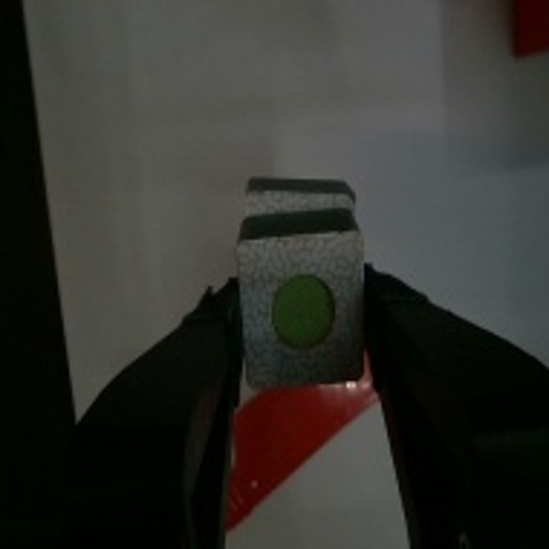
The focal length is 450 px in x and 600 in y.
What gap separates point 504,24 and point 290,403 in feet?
0.594

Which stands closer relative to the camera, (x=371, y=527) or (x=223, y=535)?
(x=223, y=535)

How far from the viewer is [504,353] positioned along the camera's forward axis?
0.289 feet

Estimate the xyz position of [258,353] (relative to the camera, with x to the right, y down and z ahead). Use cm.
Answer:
(-0.4, 1.5, 11.8)

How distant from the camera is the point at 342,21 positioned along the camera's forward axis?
0.213 metres

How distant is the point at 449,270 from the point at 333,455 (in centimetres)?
10.0

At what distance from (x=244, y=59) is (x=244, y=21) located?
1.3 cm

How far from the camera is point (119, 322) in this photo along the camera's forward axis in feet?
0.787

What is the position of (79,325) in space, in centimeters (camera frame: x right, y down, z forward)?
(-10.3, 2.0, 24.0)

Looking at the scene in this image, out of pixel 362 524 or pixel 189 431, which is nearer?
pixel 189 431

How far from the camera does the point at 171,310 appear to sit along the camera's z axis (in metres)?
0.240

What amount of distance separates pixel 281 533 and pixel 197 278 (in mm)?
121

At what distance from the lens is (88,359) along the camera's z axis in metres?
0.244

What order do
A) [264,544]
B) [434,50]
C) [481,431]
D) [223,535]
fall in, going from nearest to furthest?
1. [481,431]
2. [223,535]
3. [434,50]
4. [264,544]

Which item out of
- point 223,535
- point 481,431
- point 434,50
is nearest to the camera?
point 481,431

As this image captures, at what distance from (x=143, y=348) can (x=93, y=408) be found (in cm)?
17.0

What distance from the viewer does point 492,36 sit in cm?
21.7

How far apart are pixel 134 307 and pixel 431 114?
0.559ft

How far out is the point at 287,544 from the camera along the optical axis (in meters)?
0.266

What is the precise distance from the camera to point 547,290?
0.245 m

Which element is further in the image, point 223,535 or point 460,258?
point 460,258

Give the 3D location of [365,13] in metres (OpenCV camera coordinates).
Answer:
(0.044, -0.095, 0.213)

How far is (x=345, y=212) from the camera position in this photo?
0.408 ft
